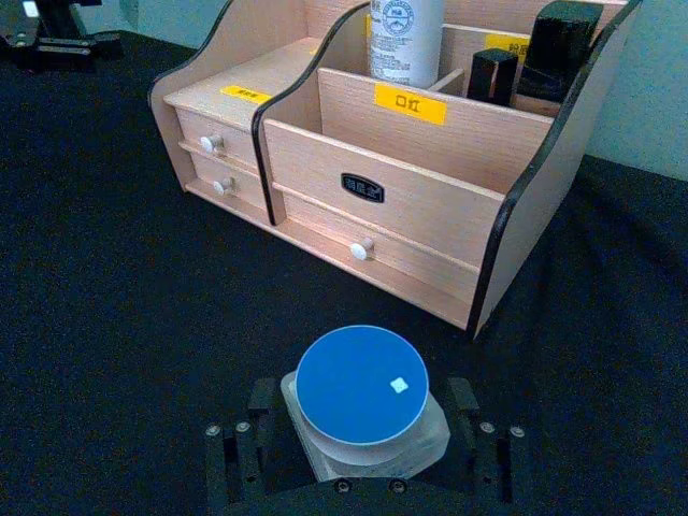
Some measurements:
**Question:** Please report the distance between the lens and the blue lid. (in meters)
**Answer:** roughly 0.170 m

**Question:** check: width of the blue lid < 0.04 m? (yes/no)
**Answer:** no

